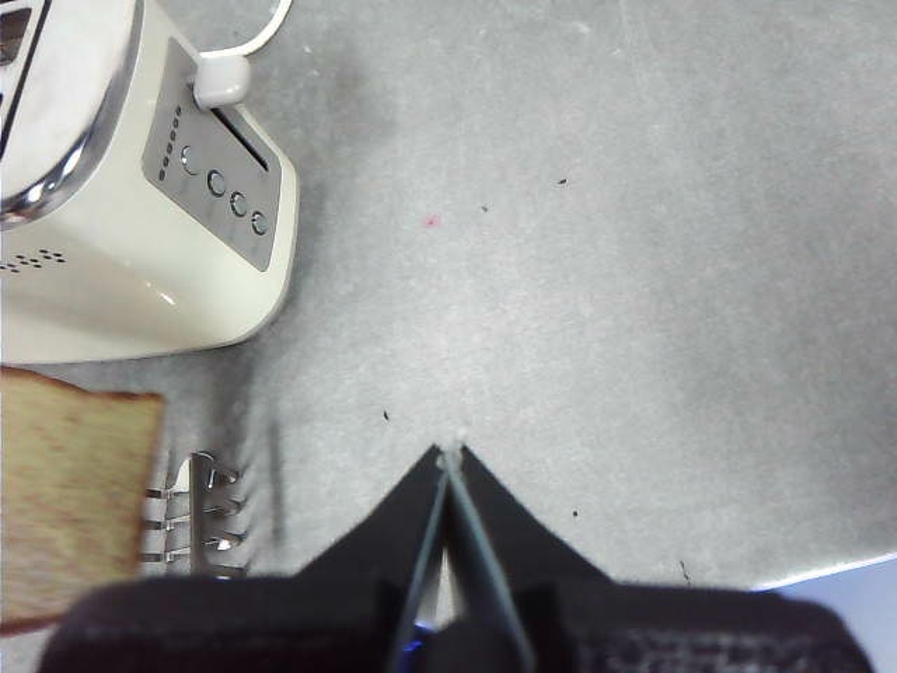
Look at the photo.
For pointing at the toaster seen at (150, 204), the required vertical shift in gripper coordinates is up.
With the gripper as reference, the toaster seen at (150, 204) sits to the left.
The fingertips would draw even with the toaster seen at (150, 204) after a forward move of 18.1 cm.
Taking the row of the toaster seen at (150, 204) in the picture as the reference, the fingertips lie below it.
